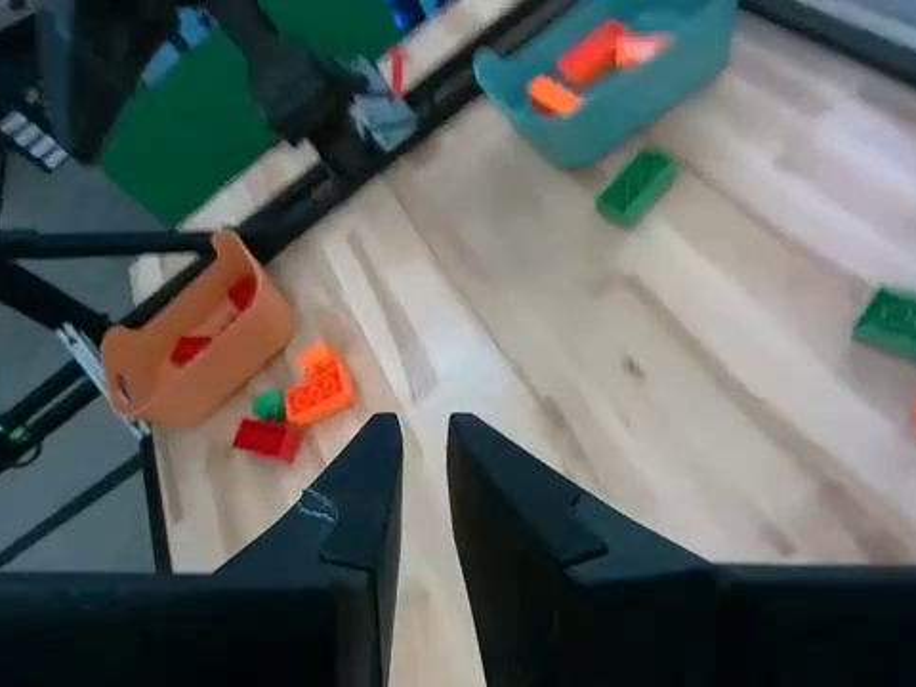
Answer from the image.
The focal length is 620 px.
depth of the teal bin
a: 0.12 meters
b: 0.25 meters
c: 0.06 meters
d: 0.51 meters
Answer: d
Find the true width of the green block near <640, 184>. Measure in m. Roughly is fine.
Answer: 0.04 meters
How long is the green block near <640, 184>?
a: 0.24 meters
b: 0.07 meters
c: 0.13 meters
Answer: b
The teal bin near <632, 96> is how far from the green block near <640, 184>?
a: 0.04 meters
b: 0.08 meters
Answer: b
